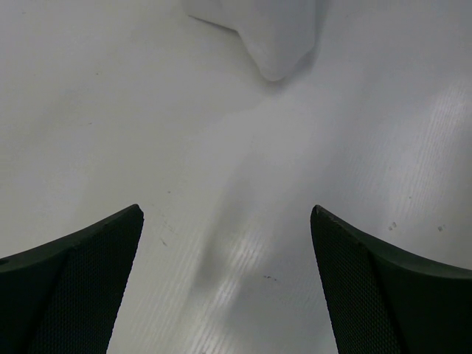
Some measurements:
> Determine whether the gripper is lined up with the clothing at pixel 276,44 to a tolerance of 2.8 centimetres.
no
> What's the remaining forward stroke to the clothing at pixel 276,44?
0.175 metres
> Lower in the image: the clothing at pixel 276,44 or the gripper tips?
the gripper tips
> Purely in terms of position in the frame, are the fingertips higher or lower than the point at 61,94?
lower
